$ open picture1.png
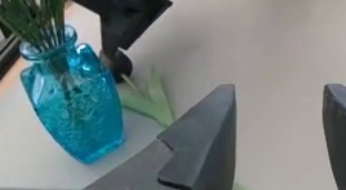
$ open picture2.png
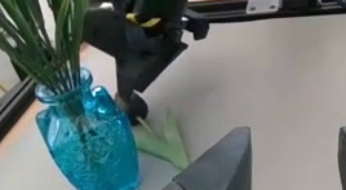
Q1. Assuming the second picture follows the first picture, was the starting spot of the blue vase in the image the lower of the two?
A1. no

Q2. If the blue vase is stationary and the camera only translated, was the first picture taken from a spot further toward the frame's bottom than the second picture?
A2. yes

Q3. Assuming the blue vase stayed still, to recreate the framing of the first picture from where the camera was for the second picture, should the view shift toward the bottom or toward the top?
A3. toward the bottom

